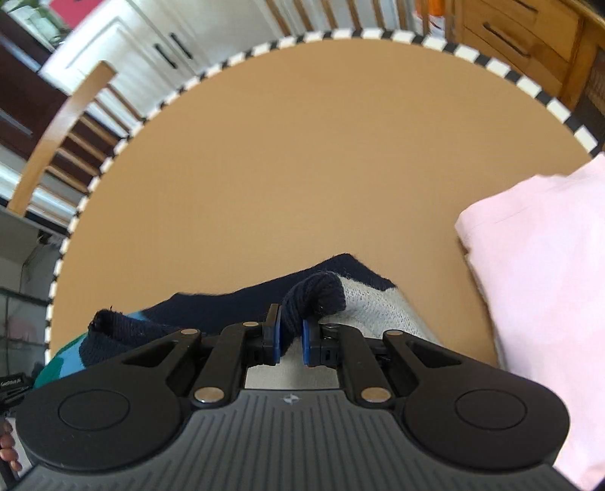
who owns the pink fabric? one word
Unknown
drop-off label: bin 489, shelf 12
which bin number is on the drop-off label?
bin 489
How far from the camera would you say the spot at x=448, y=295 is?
19.1cm
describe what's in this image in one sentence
A black gripper holds part of a navy, grey and green knit garment over a round tan table with a black-and-white checkered edge, with pink fabric on the right and wooden chairs and cabinets behind.
